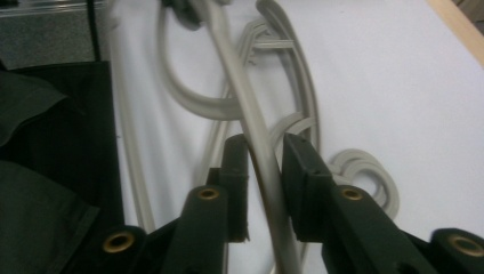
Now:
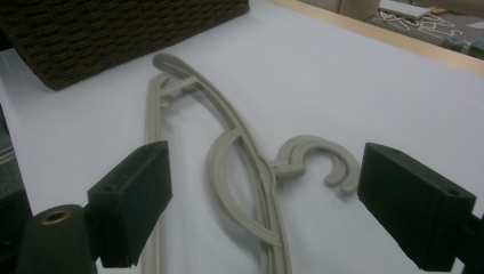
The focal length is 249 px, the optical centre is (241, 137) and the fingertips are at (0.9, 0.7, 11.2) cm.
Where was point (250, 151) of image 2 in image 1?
[312, 146]
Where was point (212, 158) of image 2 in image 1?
[277, 139]
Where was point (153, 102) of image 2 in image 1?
[244, 50]
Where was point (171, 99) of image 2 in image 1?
[258, 52]
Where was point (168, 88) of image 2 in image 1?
[262, 42]
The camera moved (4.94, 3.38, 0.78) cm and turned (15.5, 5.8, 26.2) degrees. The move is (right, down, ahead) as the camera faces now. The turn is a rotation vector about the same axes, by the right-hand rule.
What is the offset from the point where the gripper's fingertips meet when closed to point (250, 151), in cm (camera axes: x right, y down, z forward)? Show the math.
In image 1: (312, 146)
Lens distortion: small
Without the rotation = (312, 146) rotated by (-15.5, -5.8, -26.2) degrees = (300, 185)
Disparity in x = 300 - 250 = 50 px
Pixels from centre = 300 - 241 = 59 px
Depth = (focal length * move right - pixels from centre * move ahead) / disparity = (249 * 4.94 - 59 * 0.78) / 50 = (1230.06 - 46.02) / 50 = 1184.04 / 50 = 23.7 cm
Right of the camera = (x - centre x) * depth / focal length = (250 - 241) * 23.7 / 249 = 0.9 cm
Down from the camera = (y - centre y) * depth / focal length = (151 - 137) * 23.7 / 249 = 1.3 cm
Offset = (right, down, depth) - fingertips = (0.9, 1.3, 23.7) - (0.9, 0.7, 11.2) = (0.0, 0.6, 12.5) cm
Between the fingers? no
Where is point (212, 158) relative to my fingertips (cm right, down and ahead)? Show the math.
In image 1: (277, 139)
Lens distortion: small
Without the rotation = (277, 139) rotated by (-15.5, -5.8, -26.2) degrees = (266, 194)
Disparity in x = 266 - 212 = 54 px
Pixels from centre = 266 - 241 = 25 px
Depth = (focal length * move right - pixels from centre * move ahead) / disparity = (249 * 4.94 - 25 * 0.78) / 54 = (1230.06 - 19.5) / 54 = 1210.56 / 54 = 22.4 cm
Right of the camera = (x - centre x) * depth / focal length = (212 - 241) * 22.4 / 249 = -2.6 cm
Down from the camera = (y - centre y) * depth / focal length = (158 - 137) * 22.4 / 249 = 1.9 cm
Offset = (right, down, depth) - fingertips = (-2.6, 1.9, 22.4) - (0.9, 0.7, 11.2) = (-3.5, 1.2, 11.2) cm
Between the fingers? no
